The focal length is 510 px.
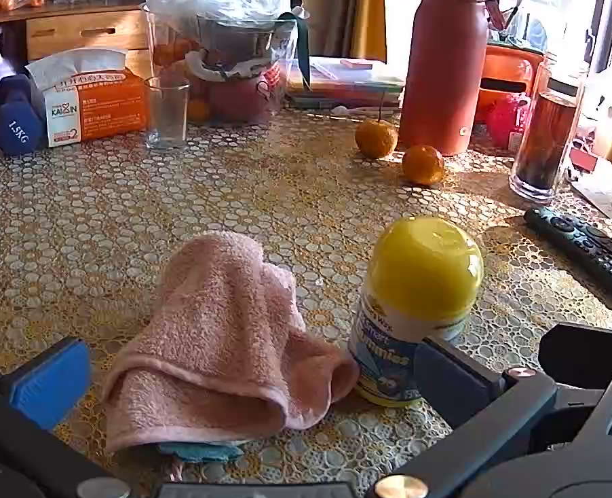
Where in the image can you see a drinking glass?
[167,113]

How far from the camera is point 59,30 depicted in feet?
4.707

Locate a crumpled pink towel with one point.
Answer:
(225, 344)

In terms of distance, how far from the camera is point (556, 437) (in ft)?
0.268

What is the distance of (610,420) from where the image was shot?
70mm

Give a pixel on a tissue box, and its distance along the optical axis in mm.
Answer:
(96, 100), 534 mm

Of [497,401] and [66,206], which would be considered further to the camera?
[66,206]

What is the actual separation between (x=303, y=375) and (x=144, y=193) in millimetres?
289

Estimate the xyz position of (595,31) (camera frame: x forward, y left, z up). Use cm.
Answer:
(241.3, -172.2, 121.4)

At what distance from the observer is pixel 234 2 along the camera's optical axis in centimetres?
54.0

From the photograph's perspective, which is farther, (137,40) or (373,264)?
(137,40)

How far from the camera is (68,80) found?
52.2 cm

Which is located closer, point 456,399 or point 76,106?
point 456,399

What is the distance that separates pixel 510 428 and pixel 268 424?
0.604ft

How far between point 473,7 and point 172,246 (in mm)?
452

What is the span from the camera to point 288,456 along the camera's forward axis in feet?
0.864

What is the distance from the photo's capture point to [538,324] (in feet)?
1.256

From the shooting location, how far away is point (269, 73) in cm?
64.5

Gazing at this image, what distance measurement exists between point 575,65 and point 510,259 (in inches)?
9.64

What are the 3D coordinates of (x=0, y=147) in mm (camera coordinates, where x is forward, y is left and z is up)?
(493, 344, 112)
